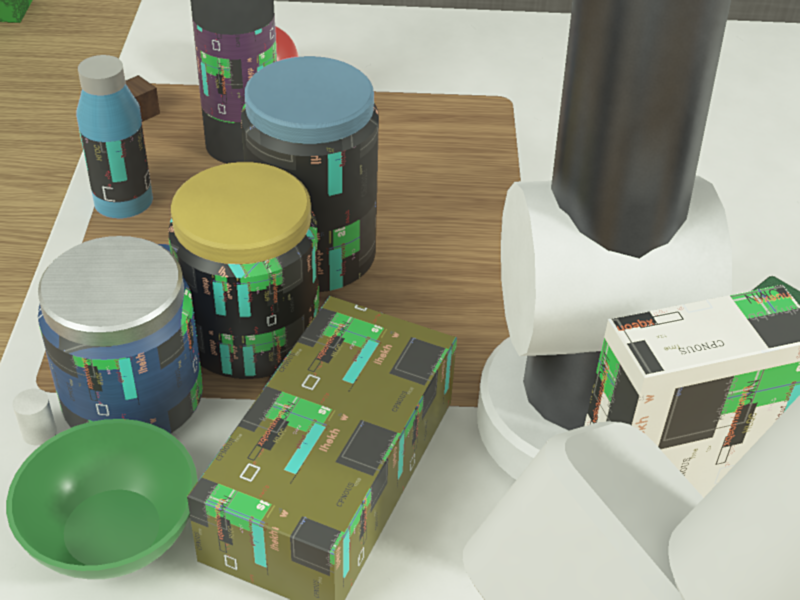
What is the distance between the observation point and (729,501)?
1.048 feet

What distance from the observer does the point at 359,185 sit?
28.57 inches

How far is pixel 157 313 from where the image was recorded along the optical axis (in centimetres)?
61.8

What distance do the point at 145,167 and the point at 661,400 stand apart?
0.46 meters

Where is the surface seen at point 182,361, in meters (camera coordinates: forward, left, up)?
(0.653, 0.126, -0.036)

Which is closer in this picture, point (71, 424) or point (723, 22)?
point (723, 22)

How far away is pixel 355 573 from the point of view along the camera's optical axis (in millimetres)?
608

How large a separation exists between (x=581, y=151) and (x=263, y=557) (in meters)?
0.26

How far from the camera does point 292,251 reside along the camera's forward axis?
663 millimetres

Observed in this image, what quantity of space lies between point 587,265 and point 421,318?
0.722ft

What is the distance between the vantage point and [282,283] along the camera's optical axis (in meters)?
0.67

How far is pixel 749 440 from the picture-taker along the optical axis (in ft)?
1.77

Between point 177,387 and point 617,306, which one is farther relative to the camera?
point 177,387

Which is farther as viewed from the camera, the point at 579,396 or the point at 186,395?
the point at 186,395

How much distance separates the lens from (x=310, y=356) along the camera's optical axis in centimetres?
65.2

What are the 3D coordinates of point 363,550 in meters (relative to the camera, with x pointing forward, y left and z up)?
(0.609, 0.020, -0.135)

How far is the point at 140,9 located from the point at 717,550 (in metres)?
0.87
